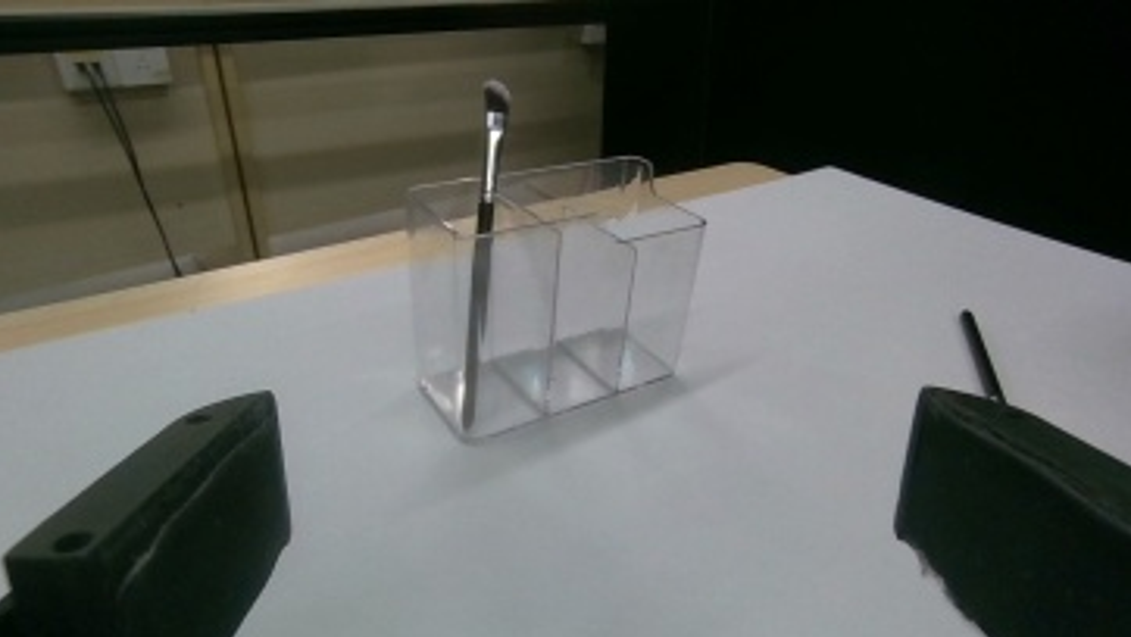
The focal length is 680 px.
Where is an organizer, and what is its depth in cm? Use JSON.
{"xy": [585, 251], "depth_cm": 28.1}
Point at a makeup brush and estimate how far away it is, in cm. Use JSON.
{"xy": [495, 92], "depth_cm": 29.7}
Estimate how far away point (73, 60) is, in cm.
112.9
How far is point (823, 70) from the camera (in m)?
1.20
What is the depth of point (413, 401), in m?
0.33
